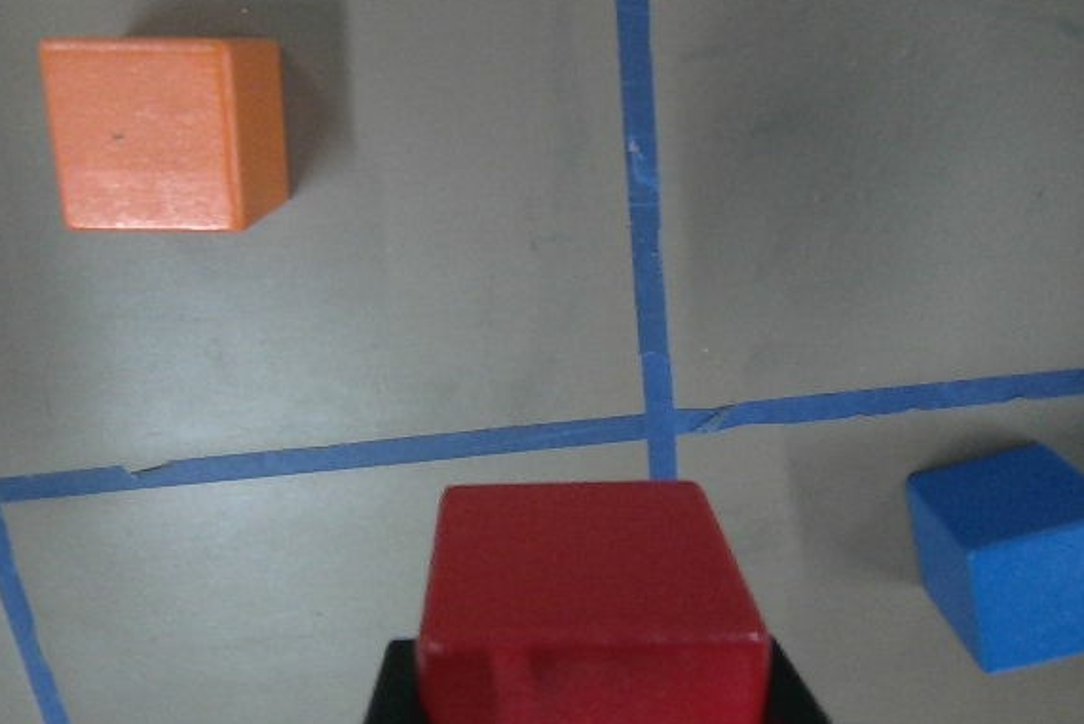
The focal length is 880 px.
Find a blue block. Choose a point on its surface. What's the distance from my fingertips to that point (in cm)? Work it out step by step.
Where the fingertips would meet: at (579, 685), depth ≈ 16.0 cm
Blue block: at (1014, 529), depth ≈ 26.9 cm
Forward = object depth − fingertip depth = 26.9 − 16.0 = 10.9 cm
Right of the fingertips ≈ 14.1 cm
Down from the fingertips ≈ -0.8 cm
Distance = √(forward² + right² + down²) = √(10.9² + 14.1² + (-0.8)²) = 17.8 cm
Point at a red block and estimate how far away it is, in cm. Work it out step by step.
Position in the image: (593, 643)
Edge pixels: (418, 652), (767, 652)
Apparent span = 767 − 418 = 349 px
Real span ≈ 5.0 cm
Depth = focal length × real span ÷ apparent span = 880 × 5.0 ÷ 349 = 12.6 cm
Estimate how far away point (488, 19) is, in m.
0.262
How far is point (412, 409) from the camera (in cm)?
30.5
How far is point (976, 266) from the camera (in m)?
0.285
